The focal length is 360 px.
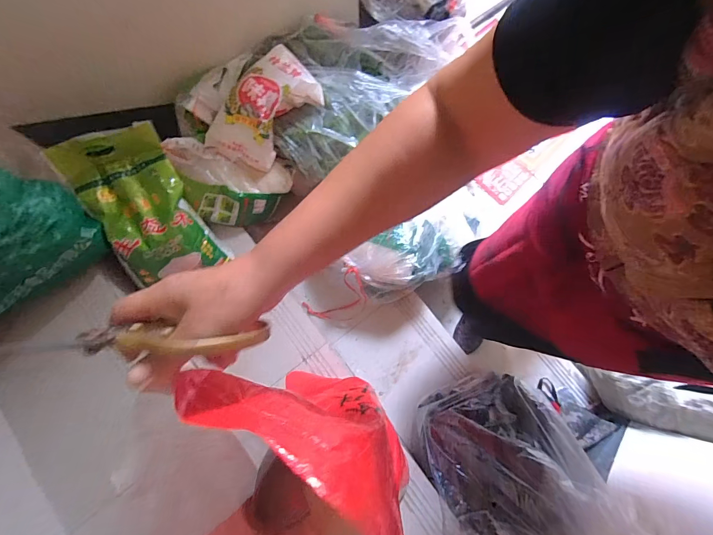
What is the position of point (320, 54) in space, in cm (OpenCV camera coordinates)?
(-9.5, -56.0, 94.1)

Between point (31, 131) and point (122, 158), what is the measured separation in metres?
0.201

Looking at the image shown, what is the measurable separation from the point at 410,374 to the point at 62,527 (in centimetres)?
80.7

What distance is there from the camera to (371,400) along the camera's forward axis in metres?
0.532

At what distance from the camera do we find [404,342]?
1.084 metres

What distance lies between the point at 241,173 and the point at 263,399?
68.6cm

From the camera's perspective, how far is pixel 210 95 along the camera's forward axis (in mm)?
866

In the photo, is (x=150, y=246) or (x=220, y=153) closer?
(x=150, y=246)

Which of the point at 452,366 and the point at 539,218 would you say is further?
the point at 452,366

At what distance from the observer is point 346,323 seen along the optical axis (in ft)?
3.508

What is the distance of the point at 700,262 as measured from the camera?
20.2 centimetres

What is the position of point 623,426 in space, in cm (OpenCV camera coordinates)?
(76.6, 45.4, 102.5)

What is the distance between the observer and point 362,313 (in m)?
1.063

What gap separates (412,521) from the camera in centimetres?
82.7

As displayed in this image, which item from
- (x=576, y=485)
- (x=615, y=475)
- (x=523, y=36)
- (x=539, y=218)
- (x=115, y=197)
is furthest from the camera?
(x=615, y=475)

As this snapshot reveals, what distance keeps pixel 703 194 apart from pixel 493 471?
0.750m

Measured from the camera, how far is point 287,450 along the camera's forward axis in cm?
26.3

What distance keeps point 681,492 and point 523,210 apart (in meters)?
0.647

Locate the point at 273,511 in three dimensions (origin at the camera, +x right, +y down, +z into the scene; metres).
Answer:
(-0.128, 0.375, 0.565)

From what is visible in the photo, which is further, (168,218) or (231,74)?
(231,74)

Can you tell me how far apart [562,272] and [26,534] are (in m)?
0.991

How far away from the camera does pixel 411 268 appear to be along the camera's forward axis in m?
0.941

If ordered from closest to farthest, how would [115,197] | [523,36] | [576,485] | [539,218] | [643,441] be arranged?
1. [523,36]
2. [539,218]
3. [576,485]
4. [115,197]
5. [643,441]
